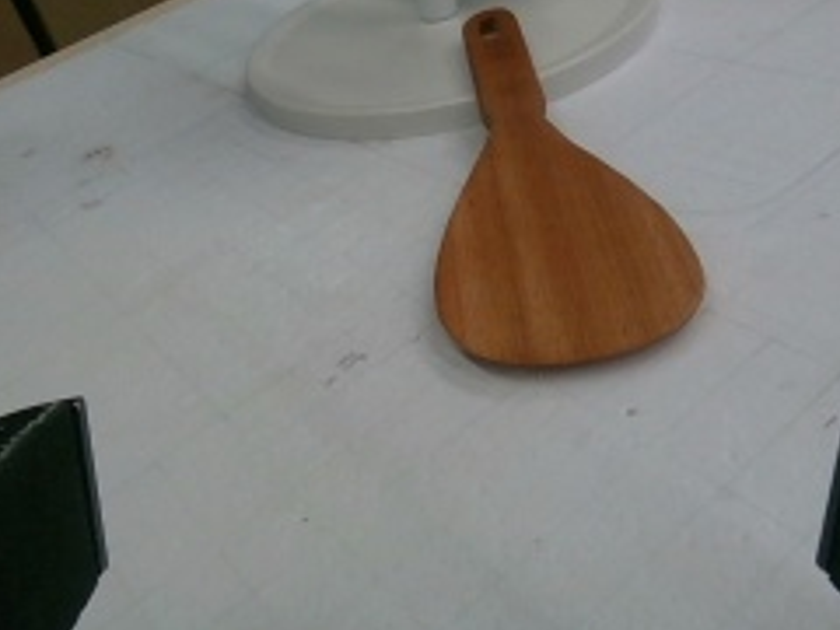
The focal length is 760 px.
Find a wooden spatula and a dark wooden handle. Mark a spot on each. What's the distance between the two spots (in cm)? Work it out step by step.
Wooden spatula: pixel (572, 271), depth ≈ 22.1 cm
Dark wooden handle: pixel (509, 89), depth ≈ 29.4 cm
Offset in the image plane ≈ 8.3 cm
Depth offset = 29.4 - 22.1 = 7.3 cm
Total distance = √(offset in the image plane² + depth offset²) = √(8.3² + 7.3²) = 11.1 cm
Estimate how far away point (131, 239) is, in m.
0.32
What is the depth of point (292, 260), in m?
0.28
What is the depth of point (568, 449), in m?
0.19
